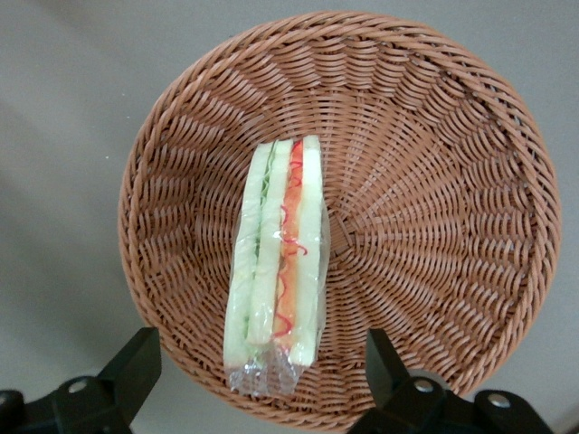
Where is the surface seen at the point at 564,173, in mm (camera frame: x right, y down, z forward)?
(205, -37, 263)

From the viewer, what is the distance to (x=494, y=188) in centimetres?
24.1

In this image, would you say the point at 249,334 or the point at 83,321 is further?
the point at 83,321

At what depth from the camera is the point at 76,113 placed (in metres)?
0.283

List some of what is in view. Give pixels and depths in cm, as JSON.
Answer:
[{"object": "sandwich", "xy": [276, 268], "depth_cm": 19.4}]

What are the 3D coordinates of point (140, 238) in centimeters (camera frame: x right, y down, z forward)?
(-10.9, 1.2, 25.2)

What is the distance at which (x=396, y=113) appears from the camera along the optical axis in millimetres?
256

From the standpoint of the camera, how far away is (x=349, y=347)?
0.296 metres

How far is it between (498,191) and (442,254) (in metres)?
0.061

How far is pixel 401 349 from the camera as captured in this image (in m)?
0.283

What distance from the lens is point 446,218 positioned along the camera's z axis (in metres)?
0.264

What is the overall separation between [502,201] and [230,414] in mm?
304

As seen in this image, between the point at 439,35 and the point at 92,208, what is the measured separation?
291mm

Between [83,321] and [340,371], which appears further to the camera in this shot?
[83,321]

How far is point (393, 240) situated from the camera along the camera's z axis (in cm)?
27.0

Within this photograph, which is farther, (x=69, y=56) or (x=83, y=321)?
(x=83, y=321)

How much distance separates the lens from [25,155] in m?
0.294

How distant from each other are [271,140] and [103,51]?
0.149m
